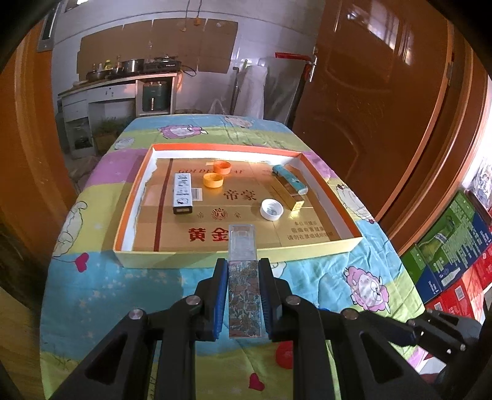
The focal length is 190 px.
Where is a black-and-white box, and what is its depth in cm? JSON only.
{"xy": [182, 197], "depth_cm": 23.2}
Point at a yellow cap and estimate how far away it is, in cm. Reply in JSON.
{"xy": [213, 180], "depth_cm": 28.4}
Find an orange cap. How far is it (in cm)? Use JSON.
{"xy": [222, 168], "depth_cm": 32.5}
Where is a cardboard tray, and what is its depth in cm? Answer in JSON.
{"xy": [205, 259], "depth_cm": 17.6}
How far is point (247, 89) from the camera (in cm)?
122.1
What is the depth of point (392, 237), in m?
0.51
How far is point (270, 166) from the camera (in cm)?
36.6
